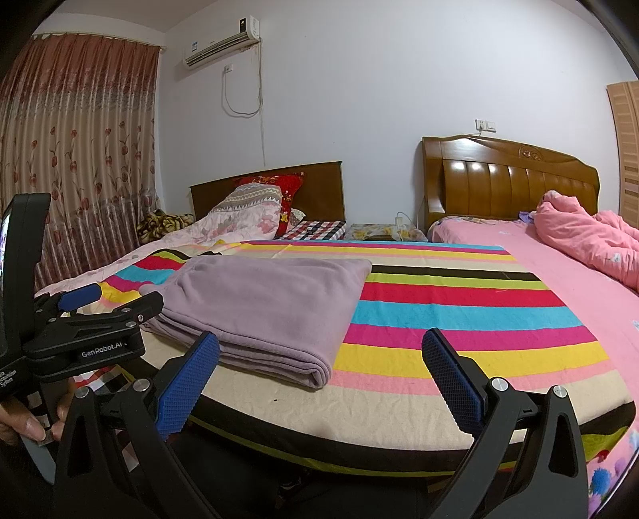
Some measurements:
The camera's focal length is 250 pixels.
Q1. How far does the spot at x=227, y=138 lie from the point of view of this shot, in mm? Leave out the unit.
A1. 1900

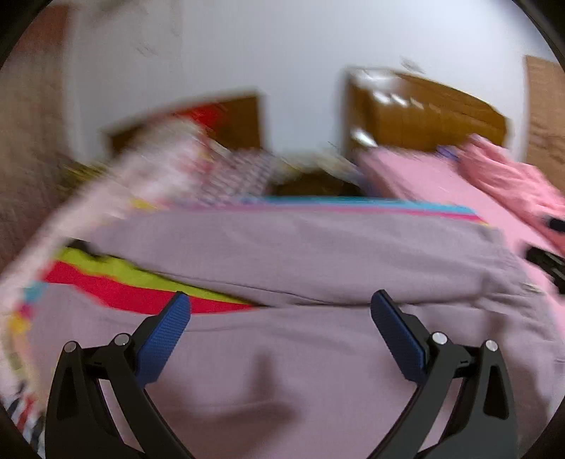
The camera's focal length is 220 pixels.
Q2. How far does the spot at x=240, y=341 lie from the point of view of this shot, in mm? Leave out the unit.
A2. 212

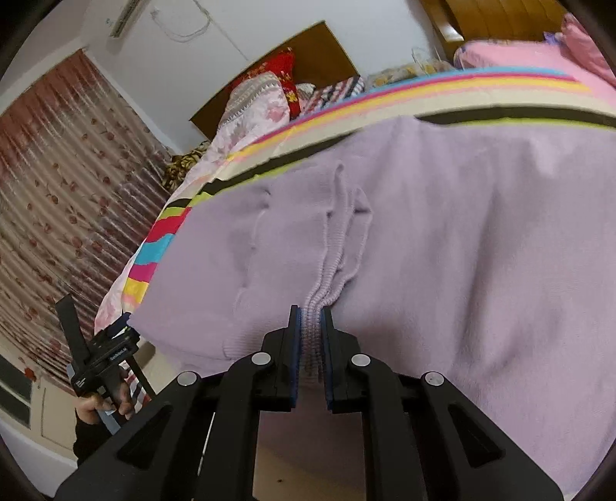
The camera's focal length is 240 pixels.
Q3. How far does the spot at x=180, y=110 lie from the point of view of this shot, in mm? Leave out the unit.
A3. 1715

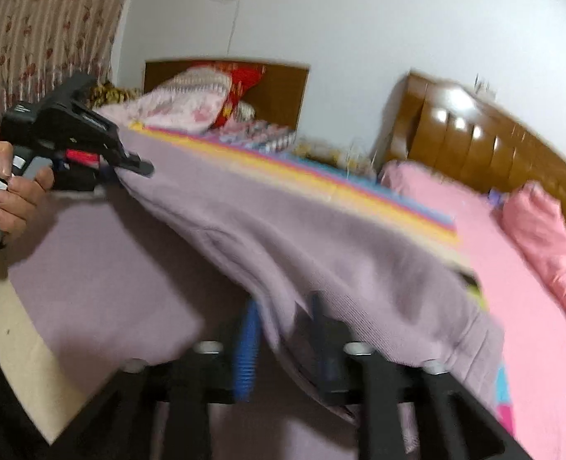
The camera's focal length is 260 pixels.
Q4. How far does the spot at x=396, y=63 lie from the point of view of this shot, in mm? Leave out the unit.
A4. 1225

